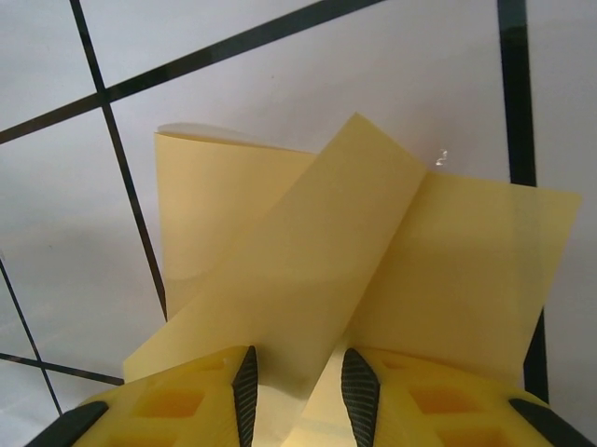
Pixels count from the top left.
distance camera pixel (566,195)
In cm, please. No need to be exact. 6 cm
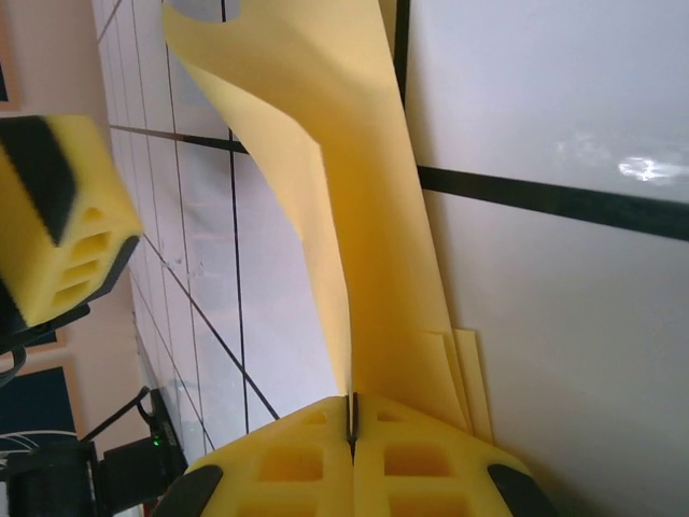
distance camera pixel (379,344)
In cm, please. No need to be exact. 9 cm
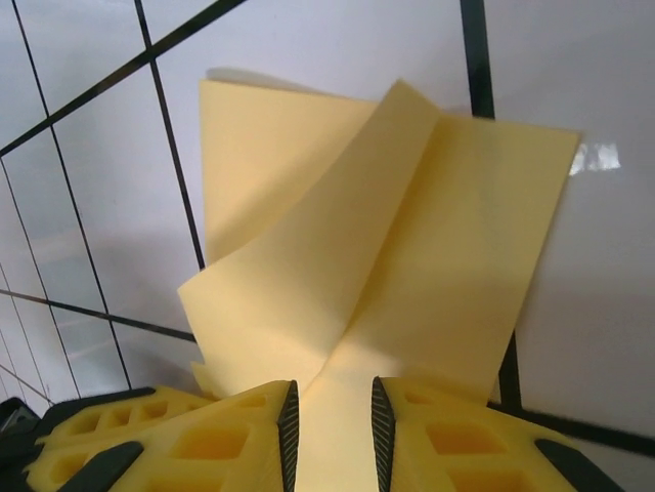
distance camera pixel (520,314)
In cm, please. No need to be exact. 8 cm
